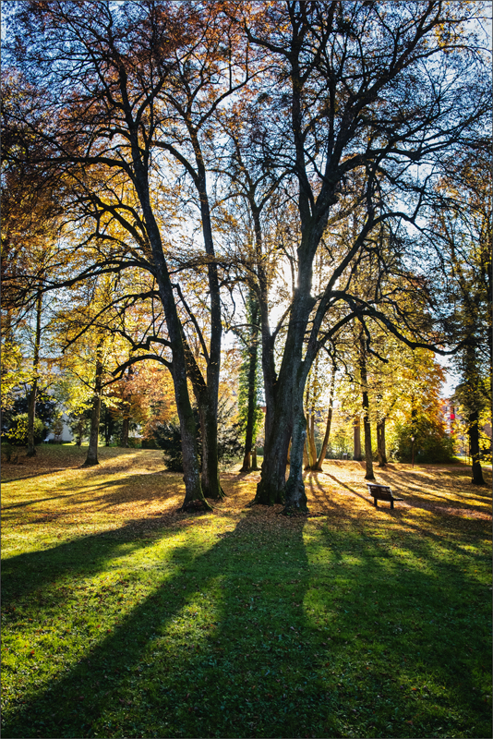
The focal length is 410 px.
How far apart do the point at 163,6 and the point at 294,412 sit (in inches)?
401

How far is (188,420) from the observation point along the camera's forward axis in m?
11.9

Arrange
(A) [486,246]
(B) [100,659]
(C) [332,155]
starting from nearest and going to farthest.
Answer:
1. (B) [100,659]
2. (A) [486,246]
3. (C) [332,155]

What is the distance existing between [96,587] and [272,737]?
322 centimetres

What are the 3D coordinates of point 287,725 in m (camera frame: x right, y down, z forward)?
(0.34, 2.98, 3.40)

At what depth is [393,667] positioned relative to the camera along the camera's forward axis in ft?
13.4

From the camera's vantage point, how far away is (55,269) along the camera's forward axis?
11734 mm

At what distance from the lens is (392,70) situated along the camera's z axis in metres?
9.42

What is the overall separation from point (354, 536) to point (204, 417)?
6786mm

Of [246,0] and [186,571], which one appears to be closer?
[186,571]

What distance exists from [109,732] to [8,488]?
14.6 metres

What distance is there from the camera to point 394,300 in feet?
36.3

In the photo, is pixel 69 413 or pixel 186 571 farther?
pixel 69 413

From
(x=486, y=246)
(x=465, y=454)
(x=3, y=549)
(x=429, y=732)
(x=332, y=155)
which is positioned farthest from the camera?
(x=465, y=454)

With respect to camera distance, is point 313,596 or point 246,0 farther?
point 246,0

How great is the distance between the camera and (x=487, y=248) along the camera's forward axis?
9328 millimetres

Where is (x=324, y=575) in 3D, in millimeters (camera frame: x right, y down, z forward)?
(1231, 3241, 6410)

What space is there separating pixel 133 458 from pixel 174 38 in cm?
2213

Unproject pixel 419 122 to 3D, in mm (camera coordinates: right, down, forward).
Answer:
(4185, -5970, 9820)

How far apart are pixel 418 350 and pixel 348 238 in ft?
15.6

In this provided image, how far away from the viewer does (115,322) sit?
13.3m

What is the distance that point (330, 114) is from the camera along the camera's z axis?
10523 millimetres

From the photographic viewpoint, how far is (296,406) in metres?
11.6
